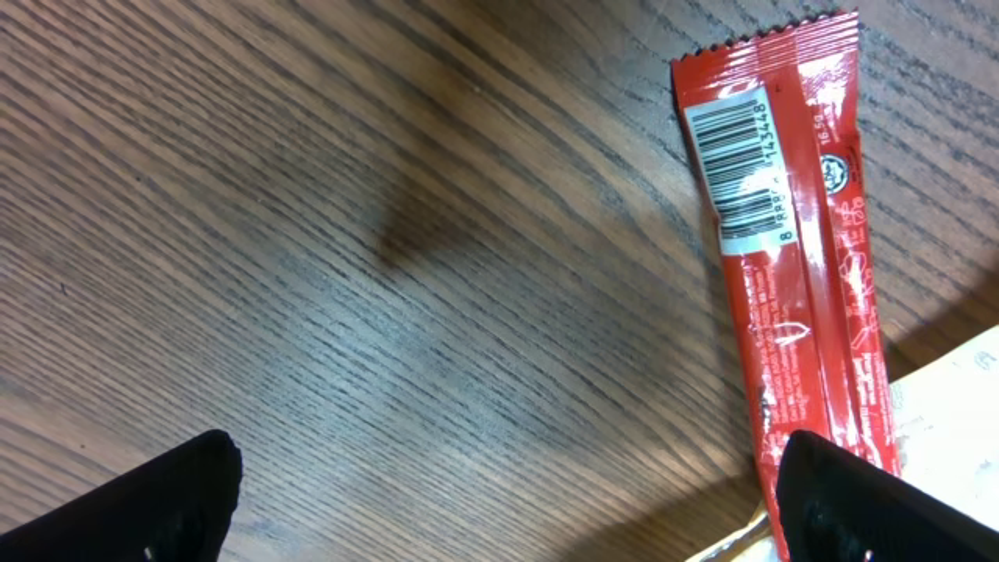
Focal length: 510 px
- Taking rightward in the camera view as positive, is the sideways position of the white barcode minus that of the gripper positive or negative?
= positive
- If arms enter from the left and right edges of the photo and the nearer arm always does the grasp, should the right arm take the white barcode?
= yes
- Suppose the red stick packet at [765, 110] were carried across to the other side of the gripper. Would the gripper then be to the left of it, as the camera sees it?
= no
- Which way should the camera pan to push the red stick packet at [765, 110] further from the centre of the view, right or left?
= left
